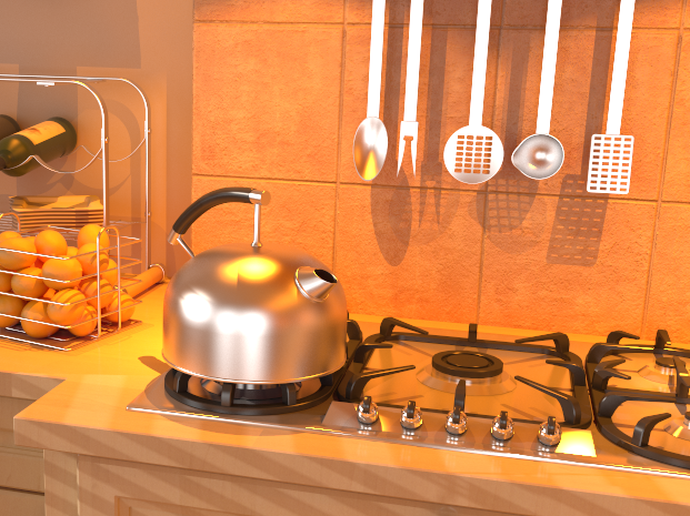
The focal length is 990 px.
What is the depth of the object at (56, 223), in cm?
177.8
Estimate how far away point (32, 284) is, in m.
1.47
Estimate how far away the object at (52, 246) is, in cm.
153.0
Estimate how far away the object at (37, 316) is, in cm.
150.6
